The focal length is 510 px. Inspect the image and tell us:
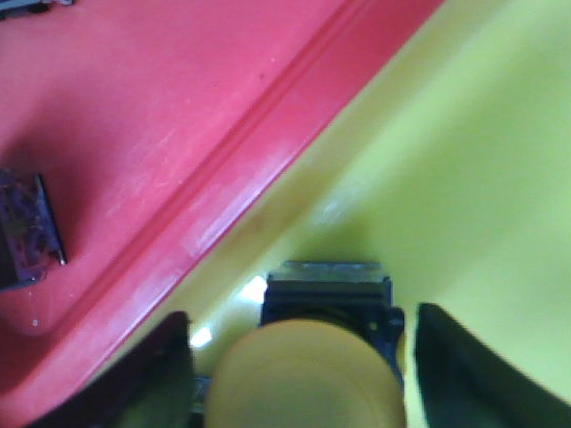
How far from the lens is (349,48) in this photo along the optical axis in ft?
0.43

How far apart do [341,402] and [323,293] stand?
0.05m

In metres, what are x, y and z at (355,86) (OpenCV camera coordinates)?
(0.018, -0.033, 0.131)

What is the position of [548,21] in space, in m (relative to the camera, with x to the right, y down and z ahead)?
(0.078, -0.057, 0.150)

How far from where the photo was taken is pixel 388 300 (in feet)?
0.45

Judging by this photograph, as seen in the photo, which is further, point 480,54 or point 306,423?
point 480,54

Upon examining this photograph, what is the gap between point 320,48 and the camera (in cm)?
14.4

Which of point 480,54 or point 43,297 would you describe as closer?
point 480,54

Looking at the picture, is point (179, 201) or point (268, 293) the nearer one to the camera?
point (268, 293)

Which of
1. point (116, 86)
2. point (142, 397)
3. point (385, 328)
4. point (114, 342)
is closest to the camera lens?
point (142, 397)

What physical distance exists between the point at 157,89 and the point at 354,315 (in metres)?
0.10

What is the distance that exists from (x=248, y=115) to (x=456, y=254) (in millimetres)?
80

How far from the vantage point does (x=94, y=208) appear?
0.18 meters

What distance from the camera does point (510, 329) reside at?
0.16m

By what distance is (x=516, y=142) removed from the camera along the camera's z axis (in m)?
0.15

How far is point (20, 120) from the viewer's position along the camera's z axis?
0.586 feet

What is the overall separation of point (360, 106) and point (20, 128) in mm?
115

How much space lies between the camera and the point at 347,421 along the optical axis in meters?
0.09

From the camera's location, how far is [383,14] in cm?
12.8

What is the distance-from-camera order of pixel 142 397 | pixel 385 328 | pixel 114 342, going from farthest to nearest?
pixel 114 342, pixel 385 328, pixel 142 397

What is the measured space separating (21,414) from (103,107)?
0.10m

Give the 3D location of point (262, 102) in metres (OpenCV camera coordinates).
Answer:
(-0.007, -0.035, 0.161)

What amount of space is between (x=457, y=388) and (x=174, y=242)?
0.284 ft
